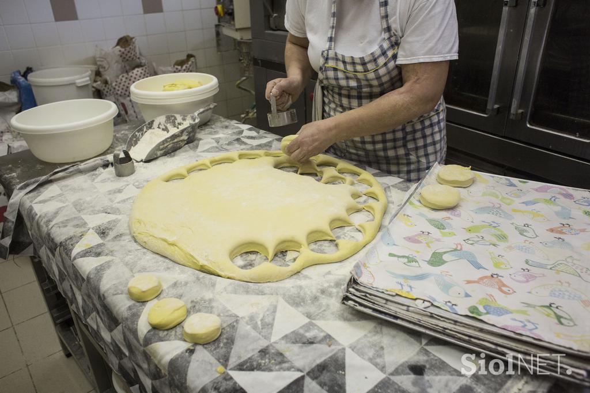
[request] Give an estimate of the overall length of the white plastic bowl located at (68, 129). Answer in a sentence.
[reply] I make the white plastic bowl located at (68, 129) about 0.36 m.
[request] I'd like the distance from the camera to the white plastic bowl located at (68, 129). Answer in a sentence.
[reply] It's about 1.85 m away.
